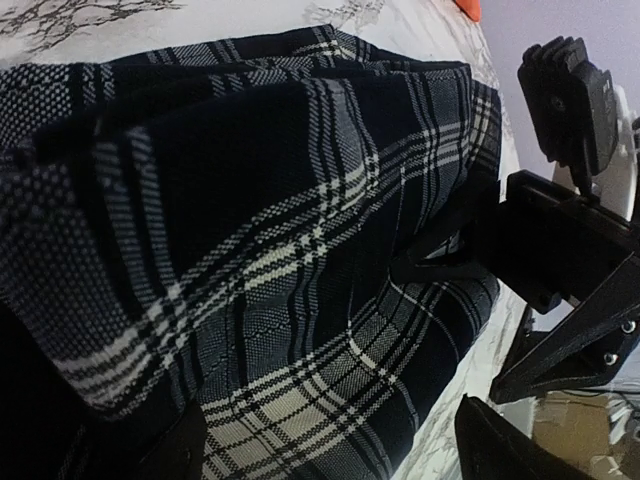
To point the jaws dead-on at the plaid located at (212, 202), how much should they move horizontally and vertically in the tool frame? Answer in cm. 2.7 cm to the left, then 6.6 cm up
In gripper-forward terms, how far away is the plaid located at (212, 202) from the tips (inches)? approx. 0.3 in
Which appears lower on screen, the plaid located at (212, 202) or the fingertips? the fingertips
